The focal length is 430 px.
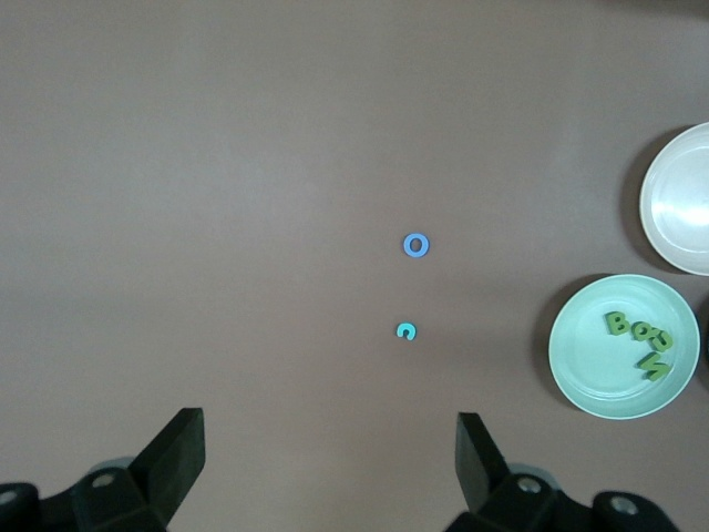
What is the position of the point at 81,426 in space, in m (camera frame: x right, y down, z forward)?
(-0.406, 0.228, 0.625)

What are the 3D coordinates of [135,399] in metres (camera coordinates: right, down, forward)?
(-0.322, 0.187, 0.618)

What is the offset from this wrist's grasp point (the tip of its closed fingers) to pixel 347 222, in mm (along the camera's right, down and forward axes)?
(-4, -128, 421)

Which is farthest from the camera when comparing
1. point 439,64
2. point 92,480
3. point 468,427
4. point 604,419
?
point 604,419

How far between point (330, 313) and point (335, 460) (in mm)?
217

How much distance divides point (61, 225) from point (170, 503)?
0.608 meters

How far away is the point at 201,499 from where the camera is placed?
0.632m

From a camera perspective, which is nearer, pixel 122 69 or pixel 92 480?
pixel 92 480

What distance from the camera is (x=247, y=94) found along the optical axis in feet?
1.876

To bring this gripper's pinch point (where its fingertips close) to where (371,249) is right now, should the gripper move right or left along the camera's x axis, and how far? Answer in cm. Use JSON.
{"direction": "right", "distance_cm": 2.9}

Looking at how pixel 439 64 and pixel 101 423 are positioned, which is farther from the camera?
pixel 101 423

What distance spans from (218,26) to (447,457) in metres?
0.672

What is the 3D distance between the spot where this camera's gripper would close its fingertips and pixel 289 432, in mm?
493

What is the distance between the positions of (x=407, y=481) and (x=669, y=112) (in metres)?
0.619

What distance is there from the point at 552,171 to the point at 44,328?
0.743 meters

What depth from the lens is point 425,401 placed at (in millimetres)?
608

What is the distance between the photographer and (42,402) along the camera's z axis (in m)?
0.623

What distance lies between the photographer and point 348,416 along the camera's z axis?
613 millimetres

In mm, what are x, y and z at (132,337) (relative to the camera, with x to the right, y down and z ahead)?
(-322, 95, 609)

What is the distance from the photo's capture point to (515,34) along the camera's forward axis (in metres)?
0.556

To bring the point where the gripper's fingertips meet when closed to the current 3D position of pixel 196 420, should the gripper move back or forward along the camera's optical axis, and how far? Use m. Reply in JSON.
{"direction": "back", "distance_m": 0.020}

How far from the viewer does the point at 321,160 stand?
1.897 ft

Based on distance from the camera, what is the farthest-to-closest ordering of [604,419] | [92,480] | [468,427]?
[604,419], [468,427], [92,480]

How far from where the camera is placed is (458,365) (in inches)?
23.67

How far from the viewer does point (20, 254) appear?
601 mm

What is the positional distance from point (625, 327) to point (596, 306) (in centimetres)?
4.7

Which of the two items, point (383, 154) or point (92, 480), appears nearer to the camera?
point (92, 480)
